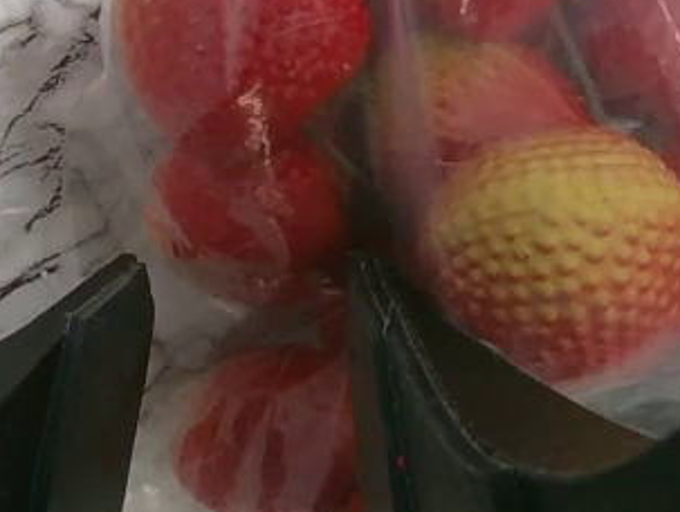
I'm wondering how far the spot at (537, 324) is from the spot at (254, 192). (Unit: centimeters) Approximately 4.5 cm
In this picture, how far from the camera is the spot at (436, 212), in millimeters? Approximately 135 mm
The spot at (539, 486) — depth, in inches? Approximately 1.8 in
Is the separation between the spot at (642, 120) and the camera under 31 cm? Yes
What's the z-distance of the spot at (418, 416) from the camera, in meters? Approximately 0.086 m
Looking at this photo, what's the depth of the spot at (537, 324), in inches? Approximately 5.0 in
